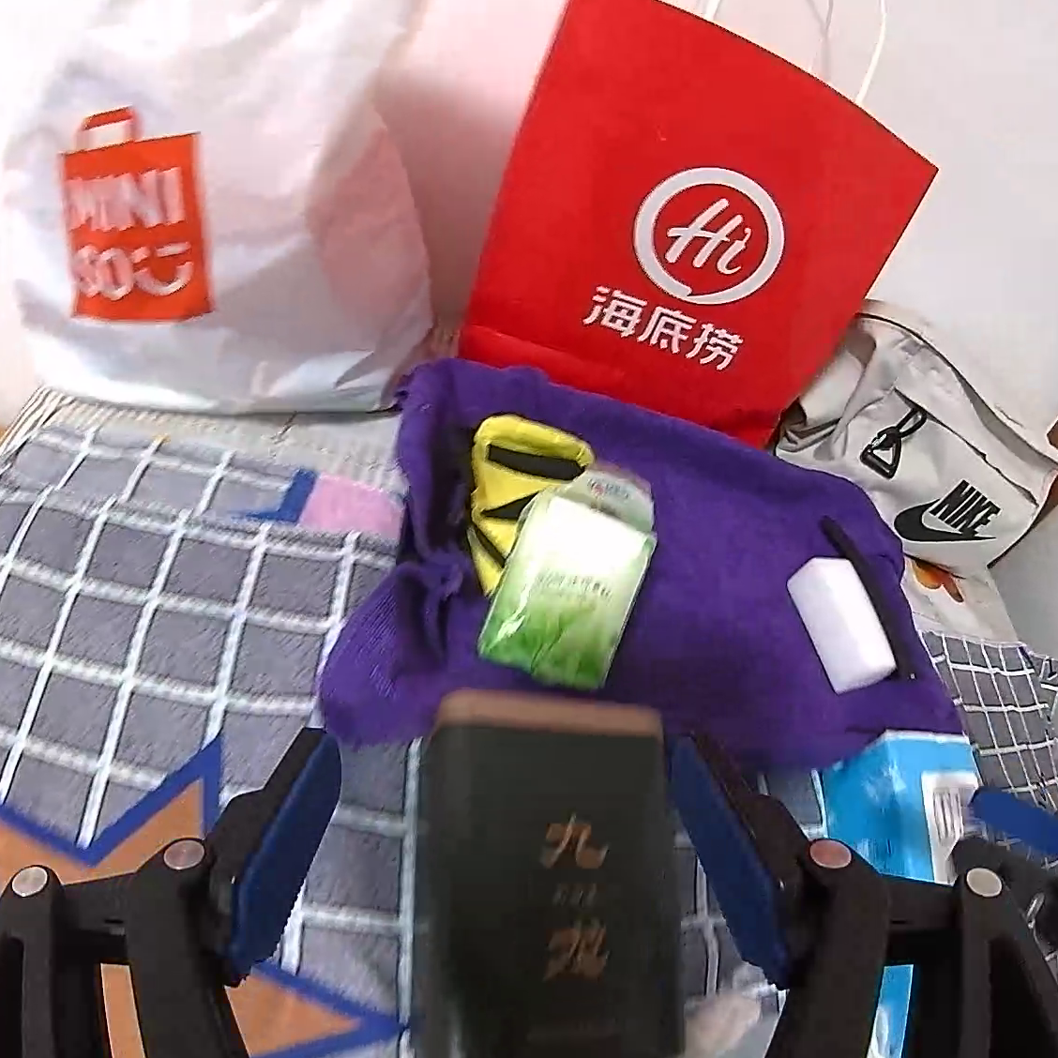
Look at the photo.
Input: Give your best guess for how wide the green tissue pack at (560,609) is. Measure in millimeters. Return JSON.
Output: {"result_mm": 56}
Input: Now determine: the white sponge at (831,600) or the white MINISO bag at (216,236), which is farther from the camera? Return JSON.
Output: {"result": "white sponge"}
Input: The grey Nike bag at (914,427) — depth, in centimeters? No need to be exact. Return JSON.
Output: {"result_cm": 34}
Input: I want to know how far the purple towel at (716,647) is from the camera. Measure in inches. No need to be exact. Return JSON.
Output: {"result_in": 12}
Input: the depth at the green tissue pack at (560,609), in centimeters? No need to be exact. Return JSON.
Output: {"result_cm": 23}
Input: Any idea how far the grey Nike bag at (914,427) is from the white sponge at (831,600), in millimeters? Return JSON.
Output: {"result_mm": 175}
